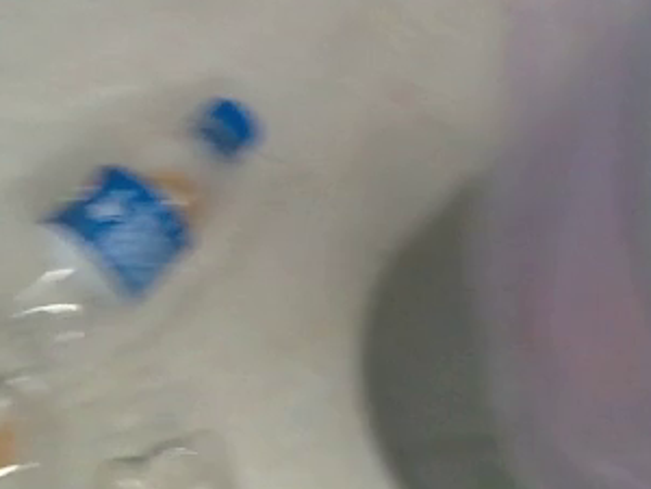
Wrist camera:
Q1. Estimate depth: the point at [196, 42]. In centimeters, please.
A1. About 47.1 cm

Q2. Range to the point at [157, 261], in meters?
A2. About 0.384 m

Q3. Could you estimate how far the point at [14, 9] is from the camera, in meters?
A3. About 0.446 m

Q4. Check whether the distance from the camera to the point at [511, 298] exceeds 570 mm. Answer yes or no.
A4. No

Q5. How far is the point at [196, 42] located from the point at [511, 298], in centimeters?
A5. About 28.4 cm

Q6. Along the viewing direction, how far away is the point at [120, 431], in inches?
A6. About 16.0 in

